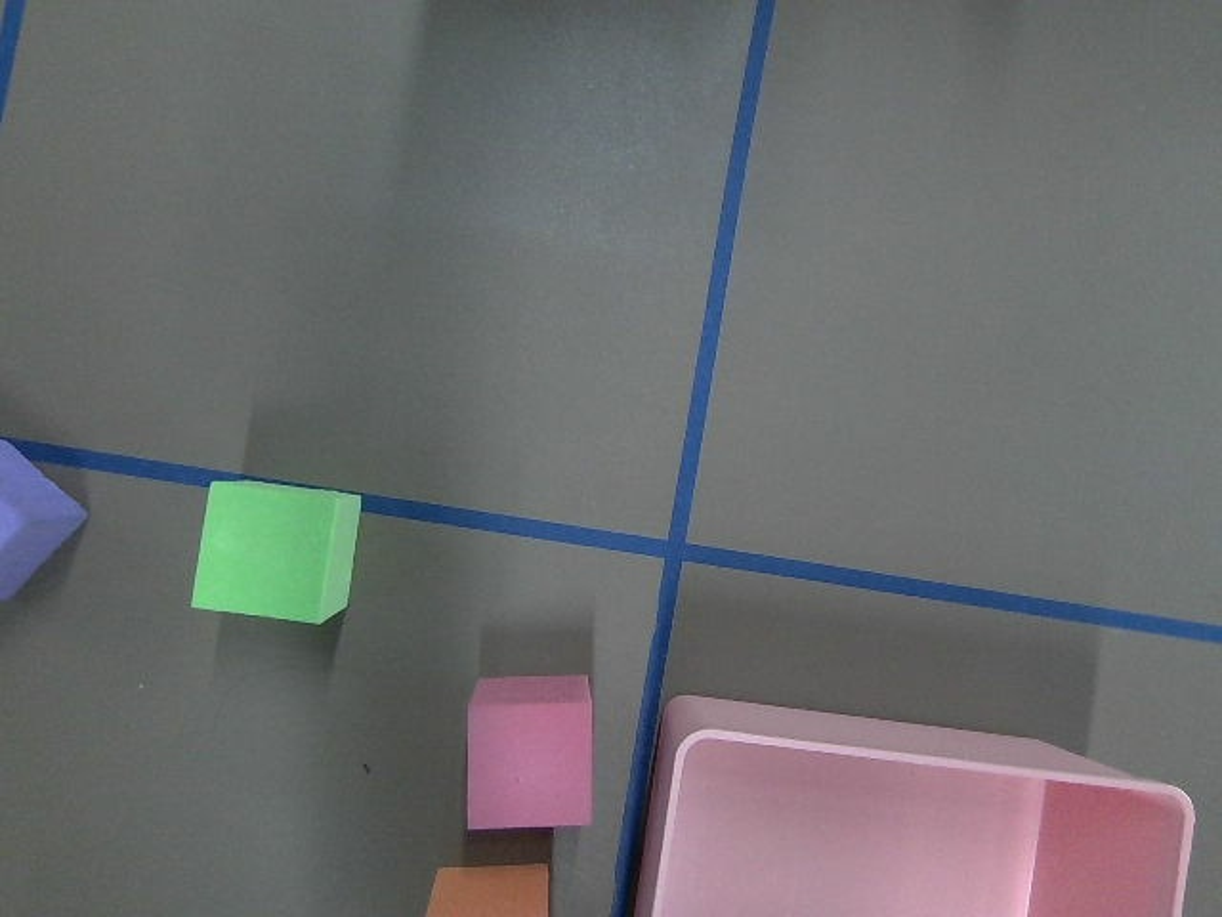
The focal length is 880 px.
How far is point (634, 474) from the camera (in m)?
0.49
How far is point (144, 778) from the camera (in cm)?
46.7
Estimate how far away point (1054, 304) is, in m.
0.51
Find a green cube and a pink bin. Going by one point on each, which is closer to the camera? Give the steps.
Green cube: pixel (277, 545), depth ≈ 41.6 cm
Pink bin: pixel (787, 812), depth ≈ 49.1 cm
Comparison: 41.6 < 49.1
Closer: green cube
